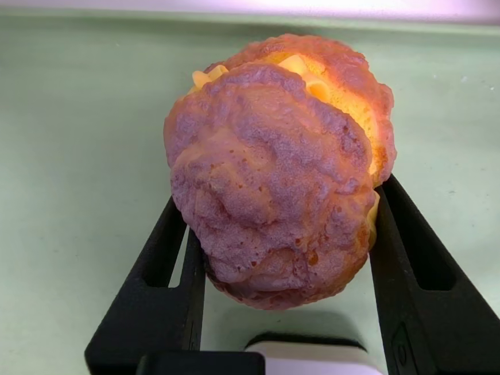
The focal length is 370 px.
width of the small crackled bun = 6.7 centimeters.
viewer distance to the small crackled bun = 9.5 centimeters.
